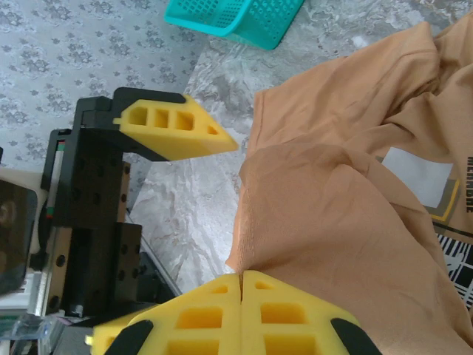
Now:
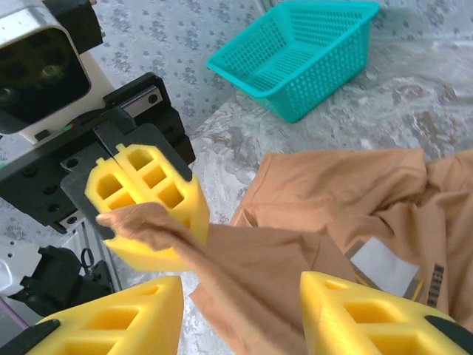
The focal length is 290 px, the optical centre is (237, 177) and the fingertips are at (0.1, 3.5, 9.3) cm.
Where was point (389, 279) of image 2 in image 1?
[422, 186]
